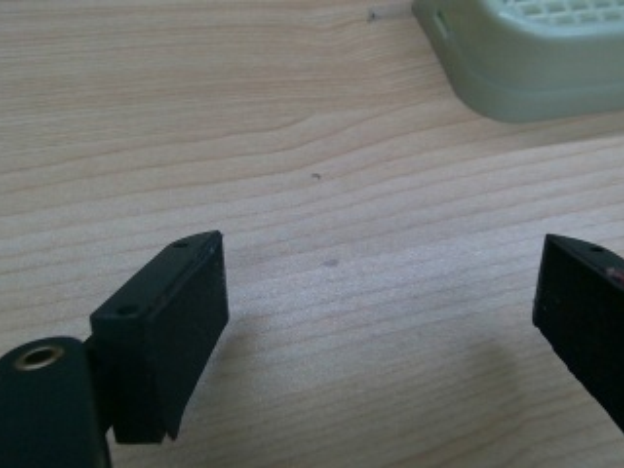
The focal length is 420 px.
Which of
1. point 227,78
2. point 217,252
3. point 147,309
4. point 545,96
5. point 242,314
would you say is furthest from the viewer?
point 227,78

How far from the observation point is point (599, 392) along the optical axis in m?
0.073

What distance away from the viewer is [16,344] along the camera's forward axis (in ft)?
0.359

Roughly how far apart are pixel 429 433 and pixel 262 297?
5.3 cm

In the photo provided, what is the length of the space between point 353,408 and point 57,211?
101 millimetres

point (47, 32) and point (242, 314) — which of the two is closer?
point (242, 314)

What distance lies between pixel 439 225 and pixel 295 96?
0.229ft

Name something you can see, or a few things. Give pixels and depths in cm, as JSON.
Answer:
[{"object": "green tray", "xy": [587, 49], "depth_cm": 12.3}]

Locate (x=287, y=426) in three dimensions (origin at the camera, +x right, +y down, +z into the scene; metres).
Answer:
(-0.005, 0.045, 0.099)

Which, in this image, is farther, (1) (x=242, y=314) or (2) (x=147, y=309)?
(1) (x=242, y=314)

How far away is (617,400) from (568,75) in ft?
0.344

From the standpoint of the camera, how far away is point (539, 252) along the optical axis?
12.0cm

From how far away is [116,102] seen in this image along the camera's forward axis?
0.151 meters

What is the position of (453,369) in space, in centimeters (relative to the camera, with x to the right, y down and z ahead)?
(3.6, 3.4, 10.4)

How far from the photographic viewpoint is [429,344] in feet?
0.351

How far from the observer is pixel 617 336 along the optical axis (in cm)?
6.8

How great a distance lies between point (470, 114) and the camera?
0.147 m

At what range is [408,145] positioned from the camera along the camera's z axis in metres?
0.140
